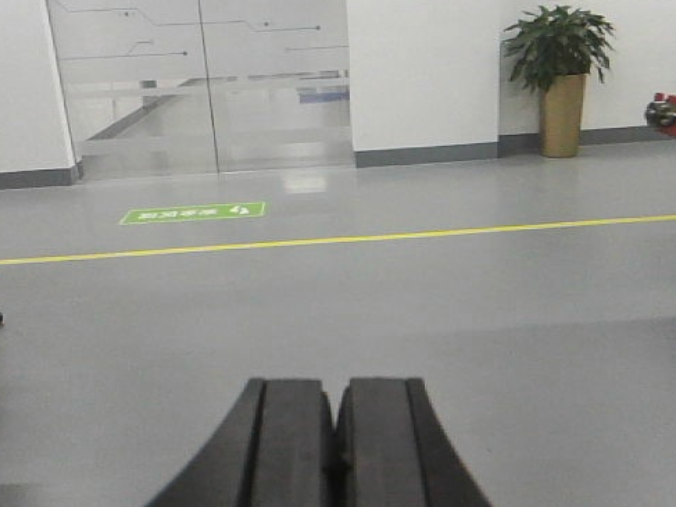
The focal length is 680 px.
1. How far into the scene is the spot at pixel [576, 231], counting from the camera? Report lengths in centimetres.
Looks like 301.0 cm.
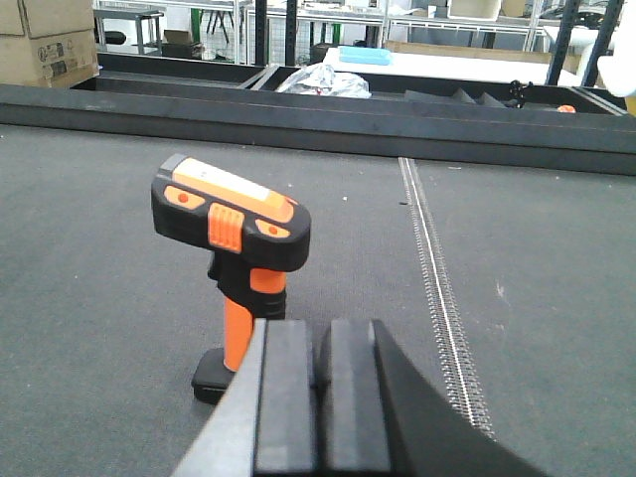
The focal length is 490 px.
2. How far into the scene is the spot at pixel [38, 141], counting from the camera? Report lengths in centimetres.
Looks like 92.1 cm.
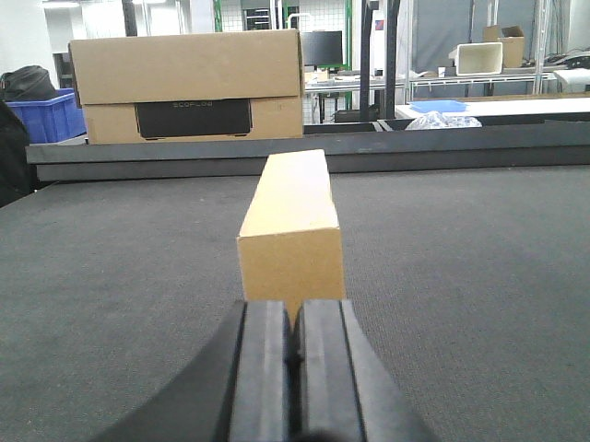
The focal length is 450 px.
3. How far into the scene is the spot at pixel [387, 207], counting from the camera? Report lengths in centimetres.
Looks like 74.9 cm.
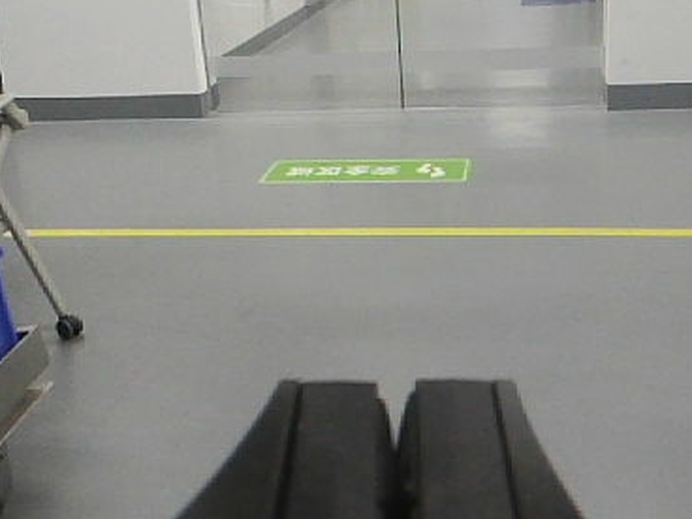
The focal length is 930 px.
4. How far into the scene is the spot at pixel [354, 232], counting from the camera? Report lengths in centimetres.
Looks like 276.1 cm.
